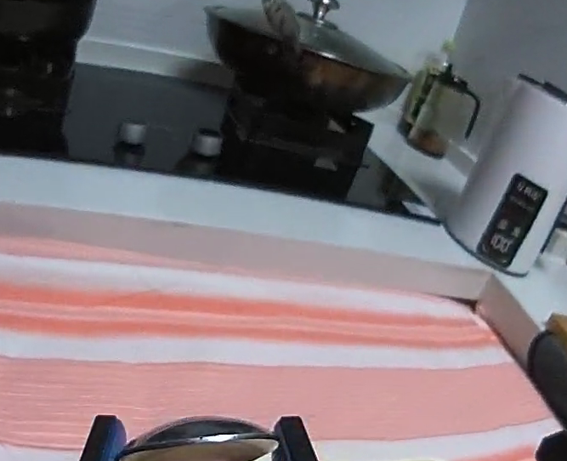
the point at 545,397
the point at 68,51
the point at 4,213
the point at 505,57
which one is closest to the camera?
the point at 4,213

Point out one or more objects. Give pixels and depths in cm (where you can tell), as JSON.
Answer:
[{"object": "white electric kettle", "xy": [532, 187], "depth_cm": 60.7}, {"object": "black cooktop", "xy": [133, 119]}, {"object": "lidded wok", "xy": [307, 59], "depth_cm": 63.1}]

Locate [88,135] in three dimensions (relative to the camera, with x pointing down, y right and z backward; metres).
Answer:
(-0.116, -0.225, -0.583)

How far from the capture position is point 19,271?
0.401m

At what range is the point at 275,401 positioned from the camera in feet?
1.301

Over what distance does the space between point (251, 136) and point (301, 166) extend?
87mm

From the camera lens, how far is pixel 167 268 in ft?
1.553

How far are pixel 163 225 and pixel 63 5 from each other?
0.344 m

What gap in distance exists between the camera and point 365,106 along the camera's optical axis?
73.9cm

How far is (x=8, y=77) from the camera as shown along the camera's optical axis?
0.596 metres

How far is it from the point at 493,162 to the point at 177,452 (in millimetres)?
628

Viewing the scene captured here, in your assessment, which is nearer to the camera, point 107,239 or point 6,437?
point 6,437

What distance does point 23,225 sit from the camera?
0.429 m

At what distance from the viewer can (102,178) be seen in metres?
0.511

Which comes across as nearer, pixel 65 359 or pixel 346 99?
pixel 65 359

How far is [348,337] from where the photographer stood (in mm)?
506

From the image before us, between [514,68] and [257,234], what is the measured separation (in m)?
0.721

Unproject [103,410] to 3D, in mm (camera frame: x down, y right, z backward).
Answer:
(123, -123, -331)
